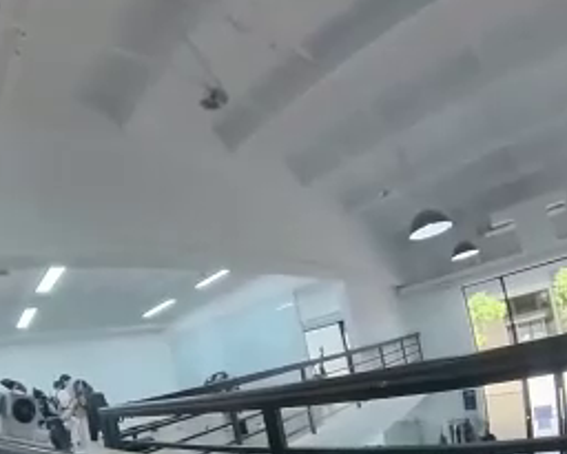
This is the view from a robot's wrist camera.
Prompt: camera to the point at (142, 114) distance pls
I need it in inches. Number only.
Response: 140.2

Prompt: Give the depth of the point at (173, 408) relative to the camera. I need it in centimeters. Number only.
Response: 153.1

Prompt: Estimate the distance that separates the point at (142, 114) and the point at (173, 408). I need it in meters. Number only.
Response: 3.142

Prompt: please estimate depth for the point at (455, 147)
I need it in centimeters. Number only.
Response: 592.2

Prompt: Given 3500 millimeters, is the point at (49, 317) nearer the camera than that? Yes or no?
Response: no

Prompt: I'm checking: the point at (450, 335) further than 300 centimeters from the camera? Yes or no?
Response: yes

